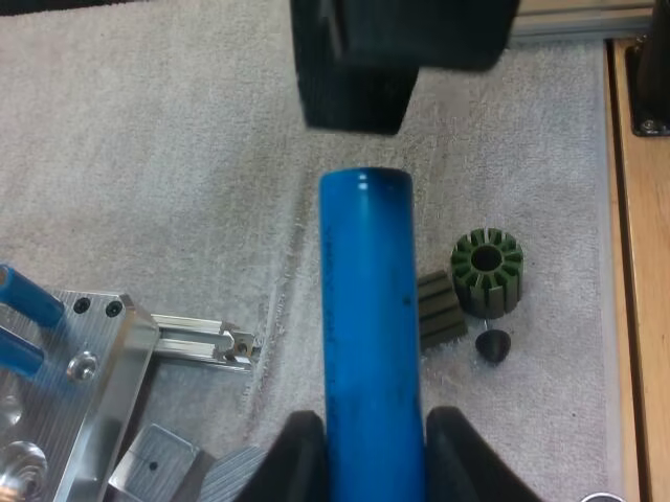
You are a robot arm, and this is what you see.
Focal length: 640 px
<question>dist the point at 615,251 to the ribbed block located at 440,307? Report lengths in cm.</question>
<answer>My estimate is 11.9 cm.</answer>
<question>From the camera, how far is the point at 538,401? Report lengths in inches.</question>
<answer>The depth is 14.0 in.</answer>
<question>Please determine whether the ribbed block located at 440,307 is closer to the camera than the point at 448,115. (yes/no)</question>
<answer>Yes</answer>
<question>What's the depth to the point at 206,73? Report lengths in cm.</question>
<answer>I'd say 53.8 cm.</answer>
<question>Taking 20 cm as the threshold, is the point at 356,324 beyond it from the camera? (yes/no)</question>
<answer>No</answer>
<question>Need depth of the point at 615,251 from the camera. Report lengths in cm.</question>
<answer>About 38.7 cm from the camera.</answer>
